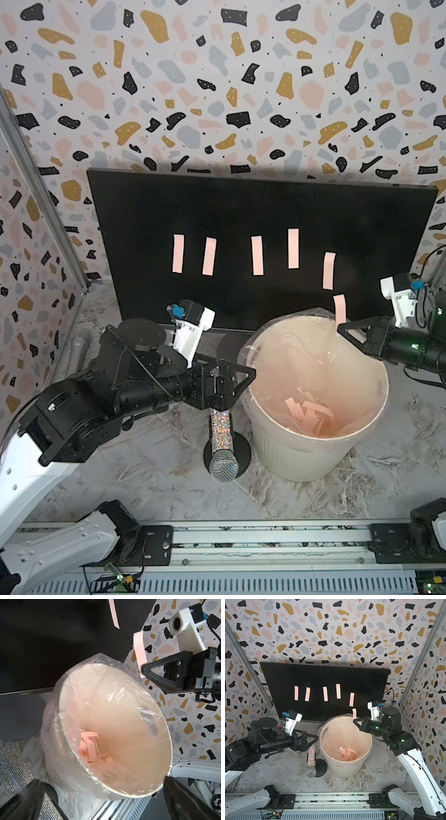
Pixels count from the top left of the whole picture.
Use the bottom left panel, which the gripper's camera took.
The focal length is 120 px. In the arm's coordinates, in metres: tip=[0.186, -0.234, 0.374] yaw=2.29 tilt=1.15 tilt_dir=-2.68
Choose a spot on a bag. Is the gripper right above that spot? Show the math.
Bag: at (52, 733)
Spot straight below the gripper: (39, 801)
Offset right in the image ≈ -0.038 m (as if seen from straight overhead; perspective puts the point's pixel right of the landing spot)
Offset up in the image ≈ 0.064 m
Image right, in the arm's axes = (cos(yaw), sin(yaw)) = (cos(2.29), sin(2.29)) = (-0.659, 0.752)
Image up, in the arm's axes = (-sin(yaw), cos(yaw)) = (-0.752, -0.659)
Move = offset right · image right + offset up · image up = -0.038 · (-0.659, 0.752) + 0.064 · (-0.752, -0.659) = (-0.023, -0.071) m
Target = tip + move = (0.186, -0.234) + (-0.023, -0.071) = (0.163, -0.305) m
Distance to move = √((-0.023)² + (-0.071)²) = 0.075 m
Lined up (within 0.02 m)? 0.075 ≥ 0.02, so no
